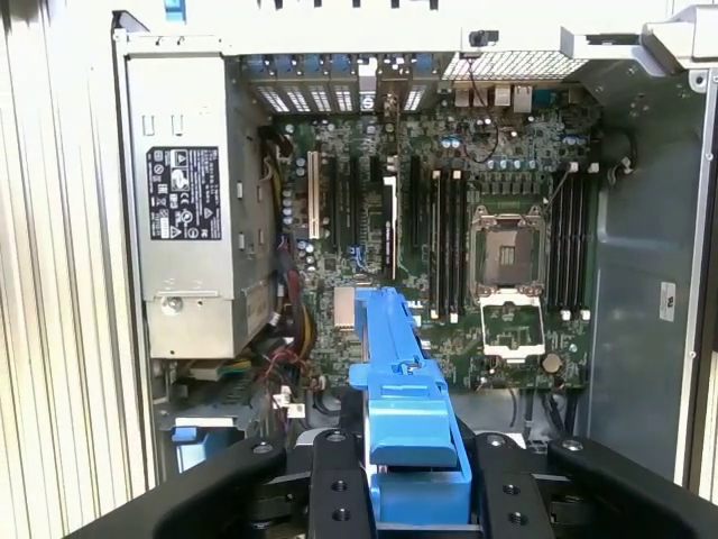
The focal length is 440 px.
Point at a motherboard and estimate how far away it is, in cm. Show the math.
Pixel: (452, 204)
Edge pixels: (295, 242), (594, 238)
Apparent size = √((594 - 295)² + (242 - 238)²) = 299 px
Real size ≈ 30.6 cm
Depth = focal length × real size / apparent size = 440 × 30.6 / 299 = 45.0 cm
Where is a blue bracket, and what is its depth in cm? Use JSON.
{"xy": [415, 435], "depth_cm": 9.8}
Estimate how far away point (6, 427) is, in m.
0.502
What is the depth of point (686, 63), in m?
0.289
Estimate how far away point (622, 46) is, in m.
0.300
